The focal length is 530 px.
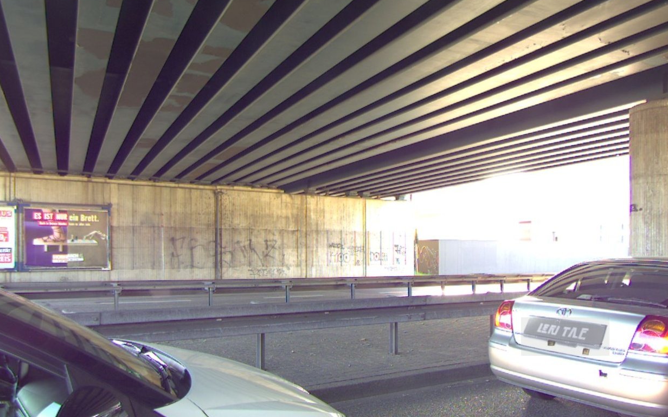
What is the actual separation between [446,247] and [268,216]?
14.8 metres

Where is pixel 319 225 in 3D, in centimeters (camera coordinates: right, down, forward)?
(-88, 96, 3099)

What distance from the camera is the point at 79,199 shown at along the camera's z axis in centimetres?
2312

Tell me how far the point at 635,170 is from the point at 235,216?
18931 millimetres

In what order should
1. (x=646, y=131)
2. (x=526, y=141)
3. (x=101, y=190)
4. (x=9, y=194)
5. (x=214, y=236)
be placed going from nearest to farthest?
(x=646, y=131) → (x=526, y=141) → (x=9, y=194) → (x=101, y=190) → (x=214, y=236)

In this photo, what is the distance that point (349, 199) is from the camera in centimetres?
3241

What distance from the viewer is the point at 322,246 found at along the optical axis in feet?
102

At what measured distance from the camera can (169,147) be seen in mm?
19436

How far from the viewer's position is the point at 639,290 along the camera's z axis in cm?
450

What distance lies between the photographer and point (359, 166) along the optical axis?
26.3 metres

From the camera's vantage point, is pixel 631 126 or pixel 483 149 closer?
pixel 631 126

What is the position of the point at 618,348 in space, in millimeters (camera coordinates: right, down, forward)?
(2156, 1036, 4257)

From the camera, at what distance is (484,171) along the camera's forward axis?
27459 millimetres

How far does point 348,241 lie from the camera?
3221cm

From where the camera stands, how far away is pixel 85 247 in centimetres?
2321

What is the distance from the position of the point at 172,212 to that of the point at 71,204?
4.68 metres

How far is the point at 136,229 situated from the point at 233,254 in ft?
17.3

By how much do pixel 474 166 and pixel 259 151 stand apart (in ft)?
37.0

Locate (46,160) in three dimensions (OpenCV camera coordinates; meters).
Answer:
(-11.87, -1.96, 21.22)

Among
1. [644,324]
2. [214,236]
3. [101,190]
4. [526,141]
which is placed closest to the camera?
[644,324]

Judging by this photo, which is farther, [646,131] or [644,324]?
[646,131]

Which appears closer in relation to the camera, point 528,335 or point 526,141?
point 528,335

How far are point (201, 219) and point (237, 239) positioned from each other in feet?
7.31
